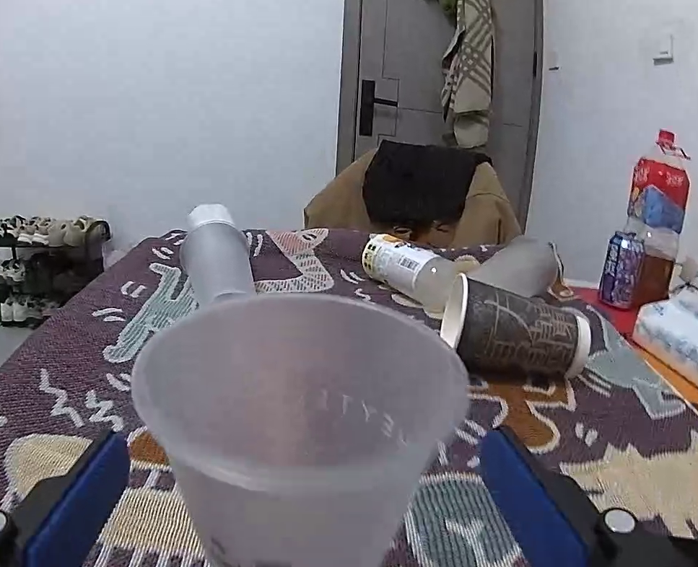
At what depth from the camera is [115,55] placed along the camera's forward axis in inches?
62.36

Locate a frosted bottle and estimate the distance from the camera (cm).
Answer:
(216, 258), 46.8 cm

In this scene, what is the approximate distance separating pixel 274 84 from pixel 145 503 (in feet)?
5.900

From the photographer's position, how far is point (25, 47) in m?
1.487

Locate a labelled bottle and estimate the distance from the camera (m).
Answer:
[404, 262], 0.551 m

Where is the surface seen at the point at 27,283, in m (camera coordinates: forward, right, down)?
(1.729, -1.536, -0.015)

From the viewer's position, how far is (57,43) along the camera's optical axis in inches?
59.61

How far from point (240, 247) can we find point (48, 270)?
1749 millimetres

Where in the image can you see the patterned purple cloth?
[627, 500]

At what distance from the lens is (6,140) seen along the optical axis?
1.641 metres

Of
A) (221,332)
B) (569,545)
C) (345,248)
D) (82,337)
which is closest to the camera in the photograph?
(569,545)

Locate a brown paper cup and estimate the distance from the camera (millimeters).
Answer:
[520, 330], 371 millimeters

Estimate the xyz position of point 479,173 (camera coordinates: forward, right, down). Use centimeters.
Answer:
(108.5, 33.9, -28.2)

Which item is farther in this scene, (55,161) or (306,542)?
(55,161)

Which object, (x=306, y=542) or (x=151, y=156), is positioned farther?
(x=151, y=156)

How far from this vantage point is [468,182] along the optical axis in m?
1.094

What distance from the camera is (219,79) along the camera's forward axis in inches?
66.48

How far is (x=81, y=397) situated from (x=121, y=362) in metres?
0.062

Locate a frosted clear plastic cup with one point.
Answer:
(299, 457)

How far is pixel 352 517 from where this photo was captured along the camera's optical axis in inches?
3.55

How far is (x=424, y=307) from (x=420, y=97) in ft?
4.932

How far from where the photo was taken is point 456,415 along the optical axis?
0.103 metres
